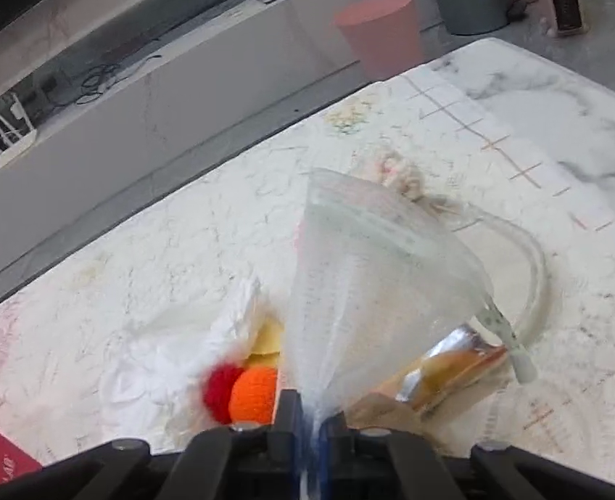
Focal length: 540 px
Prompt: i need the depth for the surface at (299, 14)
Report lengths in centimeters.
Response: 152.8 cm

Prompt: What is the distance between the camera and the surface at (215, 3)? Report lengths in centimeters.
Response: 170.5 cm

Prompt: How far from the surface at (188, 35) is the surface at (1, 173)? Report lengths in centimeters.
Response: 74.2 cm

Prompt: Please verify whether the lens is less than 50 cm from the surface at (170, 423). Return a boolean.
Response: True

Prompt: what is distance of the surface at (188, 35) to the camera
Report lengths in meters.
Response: 1.608 m

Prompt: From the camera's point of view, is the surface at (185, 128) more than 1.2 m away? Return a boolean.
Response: True

